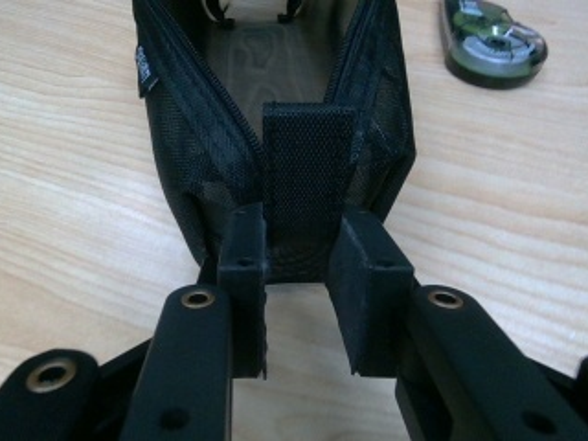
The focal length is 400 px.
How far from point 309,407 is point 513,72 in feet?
0.648

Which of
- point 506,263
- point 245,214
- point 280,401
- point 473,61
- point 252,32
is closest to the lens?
point 245,214

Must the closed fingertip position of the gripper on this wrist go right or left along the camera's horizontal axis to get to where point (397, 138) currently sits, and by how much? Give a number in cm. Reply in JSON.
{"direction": "right", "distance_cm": 2.7}

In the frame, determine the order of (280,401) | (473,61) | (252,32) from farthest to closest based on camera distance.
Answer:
1. (252,32)
2. (473,61)
3. (280,401)

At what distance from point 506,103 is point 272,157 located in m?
0.184

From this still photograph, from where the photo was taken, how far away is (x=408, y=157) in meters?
0.102

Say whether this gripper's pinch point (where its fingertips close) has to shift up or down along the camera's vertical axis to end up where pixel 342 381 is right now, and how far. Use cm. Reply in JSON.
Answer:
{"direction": "down", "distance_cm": 4.6}

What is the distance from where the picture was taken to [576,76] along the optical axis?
235mm

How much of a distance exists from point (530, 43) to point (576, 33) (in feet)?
0.215

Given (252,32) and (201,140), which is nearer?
(201,140)

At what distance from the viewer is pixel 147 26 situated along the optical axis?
0.104m

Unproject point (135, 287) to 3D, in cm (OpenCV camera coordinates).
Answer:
(-6.0, 2.5, 14.6)

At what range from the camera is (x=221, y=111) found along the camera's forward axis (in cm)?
9.4

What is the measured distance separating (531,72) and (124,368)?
0.243 metres

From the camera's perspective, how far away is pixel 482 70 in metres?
0.220

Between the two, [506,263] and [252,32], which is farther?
[252,32]

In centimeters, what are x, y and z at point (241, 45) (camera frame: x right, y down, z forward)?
(-3.3, -10.9, 24.4)

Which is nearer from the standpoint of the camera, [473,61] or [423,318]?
[423,318]

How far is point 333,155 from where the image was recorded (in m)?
0.084

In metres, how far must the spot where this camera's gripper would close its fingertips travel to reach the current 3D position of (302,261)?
0.011

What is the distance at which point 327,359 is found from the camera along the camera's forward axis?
0.442 feet

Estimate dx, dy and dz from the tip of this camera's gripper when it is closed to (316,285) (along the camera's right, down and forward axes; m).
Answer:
(0.009, 0.017, 0.035)

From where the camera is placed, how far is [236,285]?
73mm

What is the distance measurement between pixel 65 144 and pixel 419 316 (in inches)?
7.40

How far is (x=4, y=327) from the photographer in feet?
0.438

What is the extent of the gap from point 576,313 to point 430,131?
9.9 cm

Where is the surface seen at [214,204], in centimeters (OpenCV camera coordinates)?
(-2.0, -0.4, 9.7)
